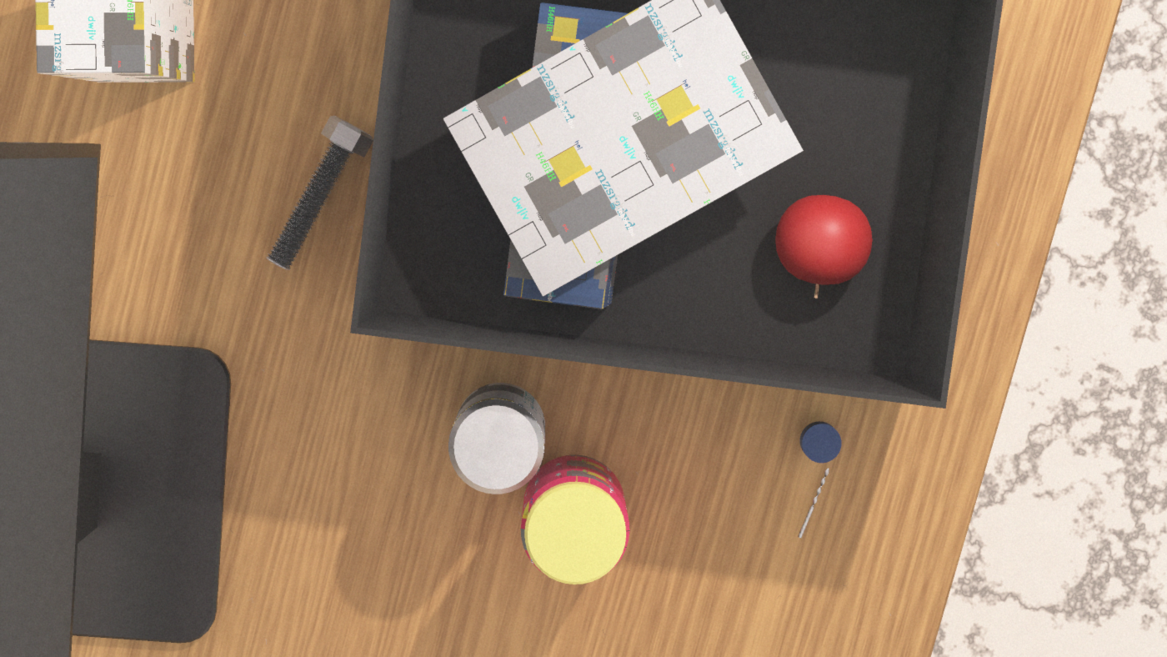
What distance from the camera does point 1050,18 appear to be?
1700mm

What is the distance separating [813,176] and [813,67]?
0.079m

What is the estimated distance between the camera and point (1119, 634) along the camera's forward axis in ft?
8.335

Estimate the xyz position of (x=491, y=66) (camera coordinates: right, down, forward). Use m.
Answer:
(-0.067, -0.191, 1.696)

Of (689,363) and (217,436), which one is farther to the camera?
(217,436)

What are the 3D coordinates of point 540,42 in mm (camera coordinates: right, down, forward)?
(-30, -200, 1624)

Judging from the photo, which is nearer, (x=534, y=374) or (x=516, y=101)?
(x=516, y=101)

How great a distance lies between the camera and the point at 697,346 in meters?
1.713

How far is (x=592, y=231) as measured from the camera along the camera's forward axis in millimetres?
1609

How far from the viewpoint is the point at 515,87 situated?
1604 mm

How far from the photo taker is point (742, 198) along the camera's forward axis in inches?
67.11

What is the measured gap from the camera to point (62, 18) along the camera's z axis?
1.490 meters

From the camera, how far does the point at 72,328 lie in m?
1.522

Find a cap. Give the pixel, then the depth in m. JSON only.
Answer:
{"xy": [820, 442], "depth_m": 1.705}

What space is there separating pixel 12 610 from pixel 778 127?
603 millimetres

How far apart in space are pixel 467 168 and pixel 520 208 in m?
0.106

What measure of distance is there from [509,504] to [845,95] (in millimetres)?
390
